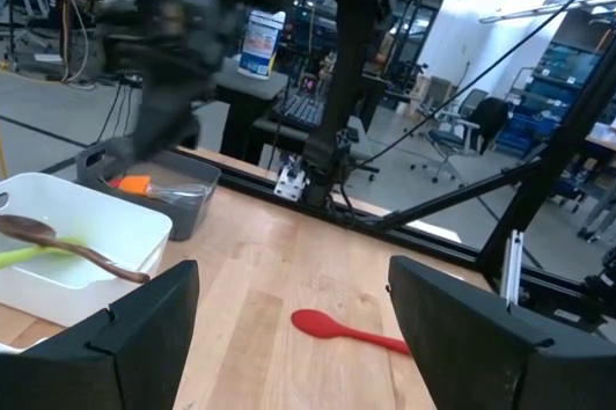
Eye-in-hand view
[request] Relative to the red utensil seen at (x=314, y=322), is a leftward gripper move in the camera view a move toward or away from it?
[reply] away from
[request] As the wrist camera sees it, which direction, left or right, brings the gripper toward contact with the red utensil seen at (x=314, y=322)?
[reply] right
